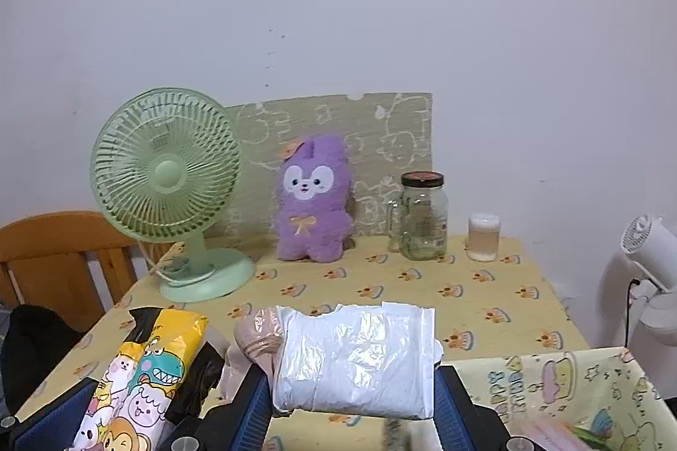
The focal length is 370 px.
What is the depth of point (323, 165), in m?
0.626
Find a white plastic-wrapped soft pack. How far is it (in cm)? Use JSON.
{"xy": [355, 363], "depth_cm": 11.2}
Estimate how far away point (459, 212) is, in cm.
71.2
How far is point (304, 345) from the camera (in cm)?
11.3
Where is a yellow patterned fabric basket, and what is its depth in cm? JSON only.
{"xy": [622, 396], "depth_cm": 22.5}
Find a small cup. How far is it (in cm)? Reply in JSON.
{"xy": [484, 238], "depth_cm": 60.3}
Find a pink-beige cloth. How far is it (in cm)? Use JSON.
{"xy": [258, 336], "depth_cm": 11.6}
